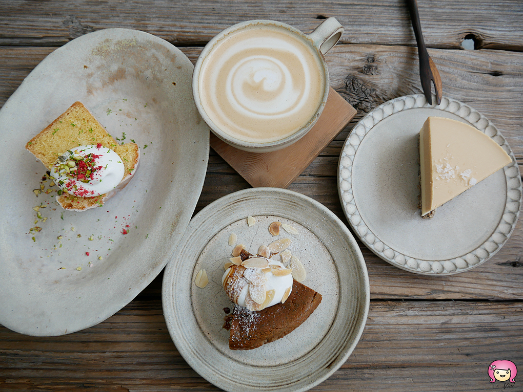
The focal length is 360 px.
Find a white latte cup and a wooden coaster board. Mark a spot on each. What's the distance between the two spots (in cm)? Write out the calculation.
White latte cup: at (263, 82), depth ≈ 28.1 cm
Wooden coaster board: at (289, 155), depth ≈ 32.8 cm
Difference in the image plane ≈ 5.6 cm
Depth difference = 32.8 - 28.1 = 4.7 cm
Straight-line distance = sqrt(difference in the image plane^2 + depth difference^2) = sqrt(5.6^2 + 4.7^2) = 7.3 cm
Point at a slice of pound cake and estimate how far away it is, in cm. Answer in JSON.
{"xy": [84, 159], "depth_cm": 28.9}
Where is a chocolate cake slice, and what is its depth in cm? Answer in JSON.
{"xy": [270, 319], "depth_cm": 29.9}
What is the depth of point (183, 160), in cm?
30.9
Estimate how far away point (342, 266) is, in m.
0.321
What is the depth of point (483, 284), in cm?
34.8
